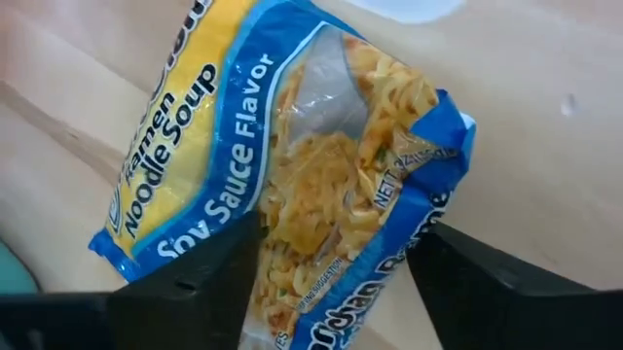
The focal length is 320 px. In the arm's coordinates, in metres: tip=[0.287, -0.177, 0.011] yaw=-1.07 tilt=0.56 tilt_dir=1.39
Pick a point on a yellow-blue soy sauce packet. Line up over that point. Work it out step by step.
Yellow-blue soy sauce packet: pixel (293, 165)
Spot straight below the gripper: (340, 226)
Error right in the picture ~ -0.008 m
Error up in the picture ~ 0.021 m
Picture right, in the arm's axes = (cos(yaw), sin(yaw)) = (cos(-1.07), sin(-1.07)) = (0.480, -0.877)
Picture up, in the arm's axes = (-sin(yaw), cos(yaw)) = (0.877, 0.480)
Move = error right * picture right + error up * picture up = -0.008 * (0.480, -0.877) + 0.021 * (0.877, 0.480) = (0.015, 0.017) m
Target = tip + move = (0.287, -0.177) + (0.015, 0.017) = (0.302, -0.160) m
Length of the move = sqrt(0.015**2 + 0.017**2) = 0.023 m
Already lined up (within 0.02 m)? 0.023 >= 0.02, so no
